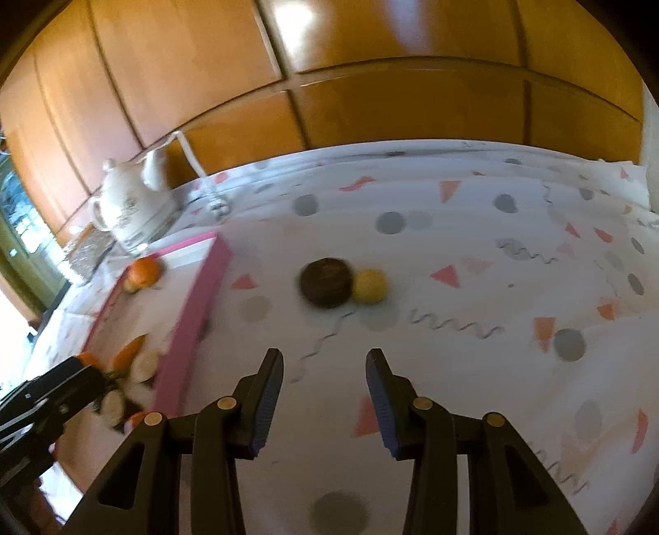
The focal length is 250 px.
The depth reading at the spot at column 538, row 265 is 16 cm.
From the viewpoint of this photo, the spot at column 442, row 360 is 14 cm away.
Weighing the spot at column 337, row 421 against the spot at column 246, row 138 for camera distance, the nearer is the spot at column 337, row 421.
